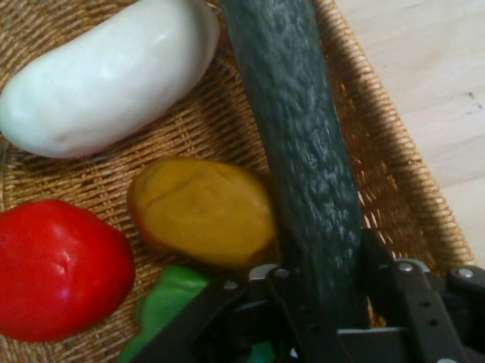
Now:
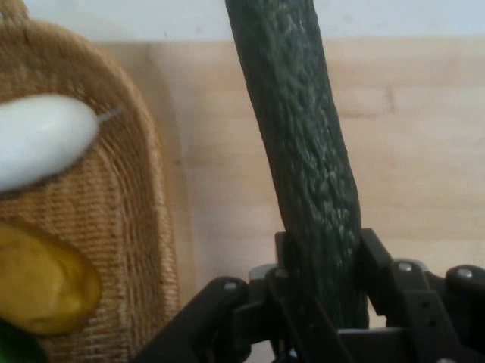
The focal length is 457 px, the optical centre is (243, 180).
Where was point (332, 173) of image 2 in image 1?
moved
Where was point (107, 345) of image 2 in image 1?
hidden
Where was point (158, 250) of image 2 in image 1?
[382, 130]
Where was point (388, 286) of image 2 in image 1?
on the gripper
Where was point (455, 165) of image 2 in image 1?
out of view
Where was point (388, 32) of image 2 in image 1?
out of view
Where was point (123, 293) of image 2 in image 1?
hidden
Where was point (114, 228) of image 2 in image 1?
hidden
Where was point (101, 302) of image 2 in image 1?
hidden
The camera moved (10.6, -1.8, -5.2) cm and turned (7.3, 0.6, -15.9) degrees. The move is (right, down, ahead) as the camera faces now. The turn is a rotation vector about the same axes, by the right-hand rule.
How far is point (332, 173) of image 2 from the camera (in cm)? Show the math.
Match in image 1: it moved, so can't triangulate
Estimated depth ≈ 16.0 cm
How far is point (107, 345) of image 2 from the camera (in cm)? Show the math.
Match in image 1: hidden, so can't triangulate
Estimated depth ≈ 30.1 cm
